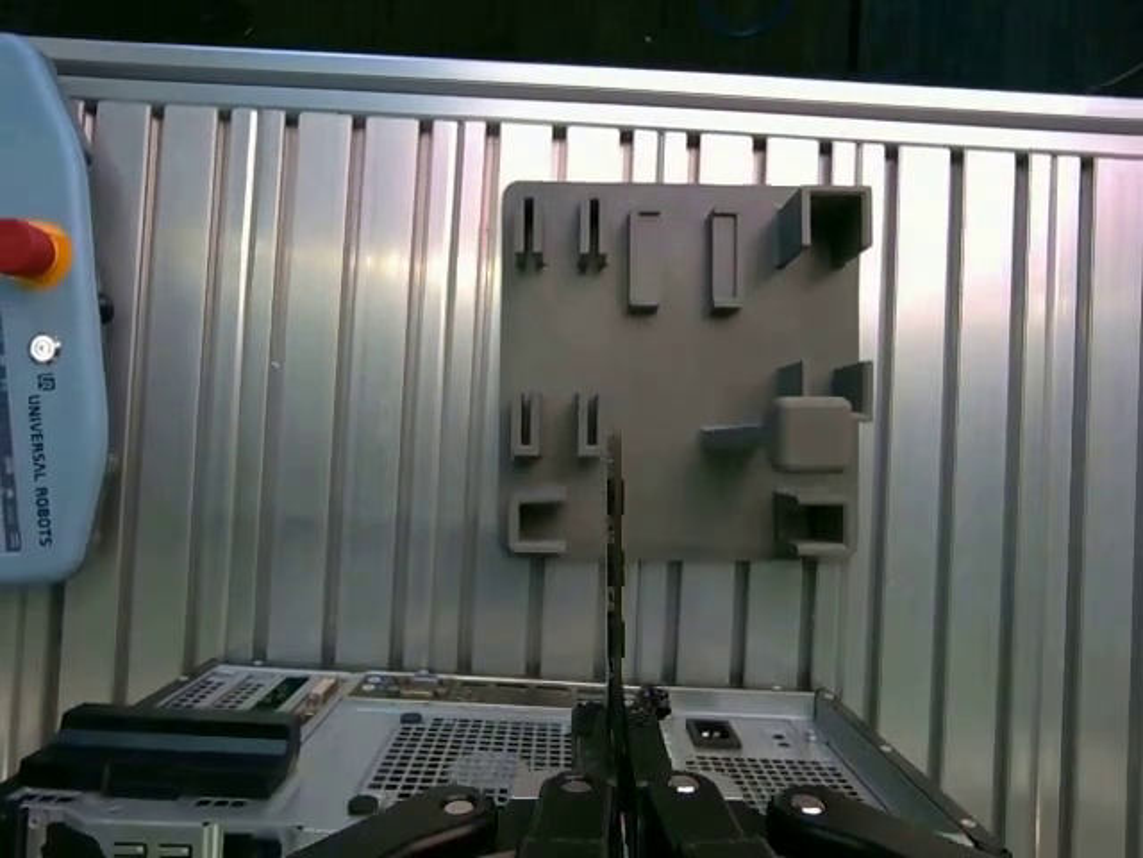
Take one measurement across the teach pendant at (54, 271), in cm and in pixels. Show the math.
True span: about 26.9 cm
Endpoints: (54, 74), (54, 581)
Span in pixels = 581 - 74 = 507 px
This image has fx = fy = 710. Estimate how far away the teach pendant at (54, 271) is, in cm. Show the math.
Depth = focal length * true span / span in pixels = 710 * 26.9 / 507 = 37.7 cm
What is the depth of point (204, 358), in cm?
40.7
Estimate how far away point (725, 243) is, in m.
0.40
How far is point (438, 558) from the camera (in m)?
0.41
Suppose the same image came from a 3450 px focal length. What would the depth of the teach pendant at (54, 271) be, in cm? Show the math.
Depth = focal length * true span / span in pixels = 3450 * 26.9 / 507 = 183.0 cm
